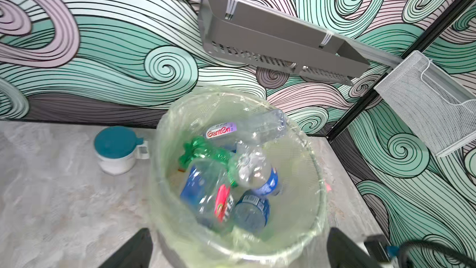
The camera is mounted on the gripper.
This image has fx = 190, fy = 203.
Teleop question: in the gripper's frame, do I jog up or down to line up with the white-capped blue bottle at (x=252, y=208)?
down
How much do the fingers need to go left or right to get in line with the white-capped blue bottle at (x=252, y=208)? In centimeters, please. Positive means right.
+2.6
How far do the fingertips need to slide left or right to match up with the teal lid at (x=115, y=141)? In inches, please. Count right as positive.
-10.9
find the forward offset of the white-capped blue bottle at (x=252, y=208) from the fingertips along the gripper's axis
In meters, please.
0.186
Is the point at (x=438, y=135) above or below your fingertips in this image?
above
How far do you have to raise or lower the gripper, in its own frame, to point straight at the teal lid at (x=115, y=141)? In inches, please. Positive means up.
-5.7
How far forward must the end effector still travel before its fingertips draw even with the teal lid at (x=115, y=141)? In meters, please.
0.323
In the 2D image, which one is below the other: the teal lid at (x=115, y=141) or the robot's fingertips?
the robot's fingertips
